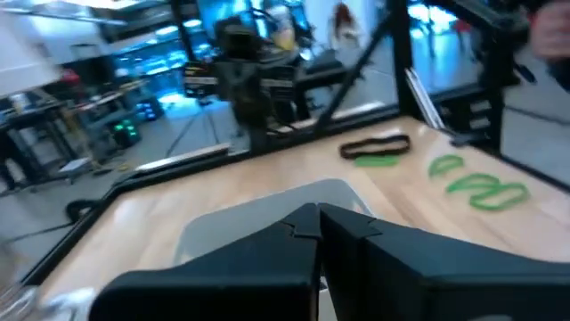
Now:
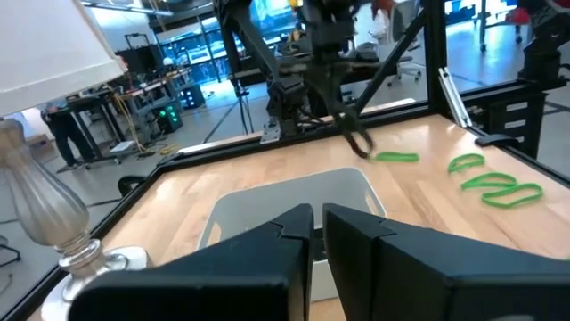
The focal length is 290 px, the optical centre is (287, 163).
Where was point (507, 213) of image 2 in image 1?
[496, 216]
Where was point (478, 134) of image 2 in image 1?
[451, 134]
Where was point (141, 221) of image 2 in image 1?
[94, 253]
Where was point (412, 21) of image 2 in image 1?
[379, 26]
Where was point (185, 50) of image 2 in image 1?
[141, 61]
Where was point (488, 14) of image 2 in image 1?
[433, 25]
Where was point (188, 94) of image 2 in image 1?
[146, 106]
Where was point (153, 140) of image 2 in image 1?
[109, 156]
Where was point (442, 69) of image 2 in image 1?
[410, 72]
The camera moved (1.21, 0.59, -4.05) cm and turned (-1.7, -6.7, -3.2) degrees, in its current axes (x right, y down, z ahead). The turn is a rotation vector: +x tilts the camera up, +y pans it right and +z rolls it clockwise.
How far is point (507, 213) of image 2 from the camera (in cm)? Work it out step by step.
Match in image 1: (496, 216)
Lens distortion: small
Without the rotation = (496, 216) rotated by (1.7, 6.7, 3.2) degrees = (548, 226)
Parallax in x = 548 - 507 = 41 px
Pixels from centre = 548 - 287 = 261 px
Depth = (focal length · move right - pixels from centre · move ahead) / parallax = (290 · 1.21 - 261 · (-4.05)) / 41 = (350.9 - (-1057.05)) / 41 = 1407.95 / 41 = 34.3 cm
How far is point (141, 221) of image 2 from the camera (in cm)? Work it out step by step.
Match in image 1: (94, 253)
Lens distortion: small
Without the rotation = (94, 253) rotated by (1.7, 6.7, 3.2) degrees = (137, 229)
Parallax in y = 229 - 221 = 8 px, too small to triangulate
Estimated depth ≈ 54.0 cm
